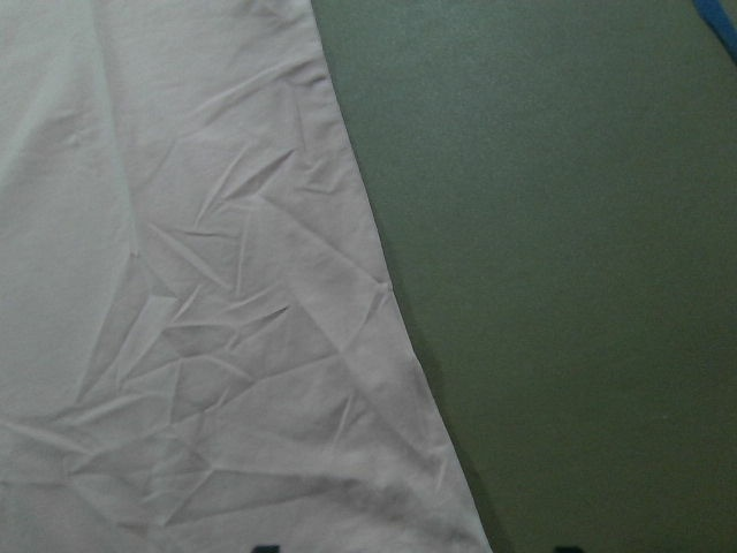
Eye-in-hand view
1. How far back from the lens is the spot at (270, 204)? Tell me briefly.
Approximately 0.250 m.
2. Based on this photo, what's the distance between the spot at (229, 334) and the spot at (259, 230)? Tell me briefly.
Roughly 0.050 m.
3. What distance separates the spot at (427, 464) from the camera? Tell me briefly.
I'd estimate 0.215 m.
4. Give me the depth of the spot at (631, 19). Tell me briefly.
That's 0.236 m.
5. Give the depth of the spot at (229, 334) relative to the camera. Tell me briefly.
Estimated at 0.242 m.
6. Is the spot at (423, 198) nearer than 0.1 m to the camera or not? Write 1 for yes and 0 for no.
0
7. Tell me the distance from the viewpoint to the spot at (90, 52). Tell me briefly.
Maybe 0.285 m.
